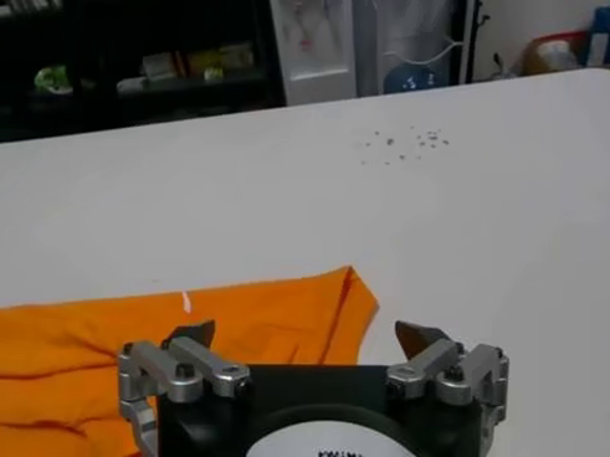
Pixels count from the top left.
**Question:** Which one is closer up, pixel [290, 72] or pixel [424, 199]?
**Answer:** pixel [424, 199]

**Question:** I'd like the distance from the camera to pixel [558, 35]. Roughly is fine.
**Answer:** 1917 millimetres

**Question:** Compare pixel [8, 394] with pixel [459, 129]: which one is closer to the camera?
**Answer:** pixel [8, 394]

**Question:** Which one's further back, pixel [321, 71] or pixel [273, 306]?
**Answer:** pixel [321, 71]

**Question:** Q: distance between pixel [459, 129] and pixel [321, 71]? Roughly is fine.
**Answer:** 1241 millimetres

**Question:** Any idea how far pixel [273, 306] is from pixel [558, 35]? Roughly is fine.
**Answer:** 2185 millimetres

